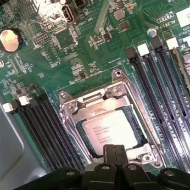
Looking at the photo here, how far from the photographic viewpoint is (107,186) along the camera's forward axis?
0.089m

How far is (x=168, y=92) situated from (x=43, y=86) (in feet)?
0.375

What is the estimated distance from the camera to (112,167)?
0.357 feet

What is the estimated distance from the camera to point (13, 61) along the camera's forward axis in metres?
0.206

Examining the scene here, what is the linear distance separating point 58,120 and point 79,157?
0.156ft

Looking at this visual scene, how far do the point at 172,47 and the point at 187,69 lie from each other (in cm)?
3.2

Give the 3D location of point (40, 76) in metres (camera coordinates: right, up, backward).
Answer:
(-0.051, 0.018, -0.204)

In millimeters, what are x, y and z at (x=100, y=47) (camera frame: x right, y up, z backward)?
(4, 40, -181)

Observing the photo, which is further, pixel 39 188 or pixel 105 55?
pixel 105 55

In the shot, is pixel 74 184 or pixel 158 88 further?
pixel 158 88

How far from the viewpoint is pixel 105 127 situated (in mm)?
198

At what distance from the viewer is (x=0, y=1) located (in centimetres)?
19.9

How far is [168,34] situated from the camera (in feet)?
0.542

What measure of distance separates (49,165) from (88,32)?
146mm

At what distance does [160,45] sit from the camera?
5.91 inches

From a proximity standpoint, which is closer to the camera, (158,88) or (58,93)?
(158,88)

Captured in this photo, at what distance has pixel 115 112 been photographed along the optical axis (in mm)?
190
